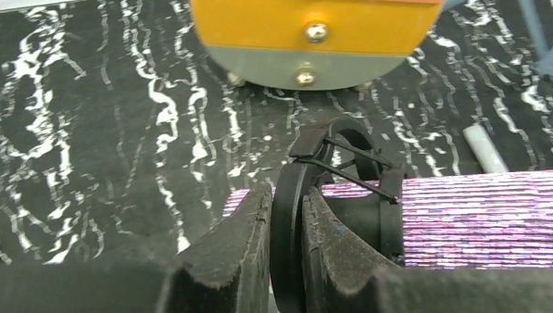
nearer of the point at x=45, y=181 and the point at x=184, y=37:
the point at x=45, y=181
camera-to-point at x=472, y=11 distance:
57.0 cm
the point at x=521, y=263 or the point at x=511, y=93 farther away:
the point at x=511, y=93
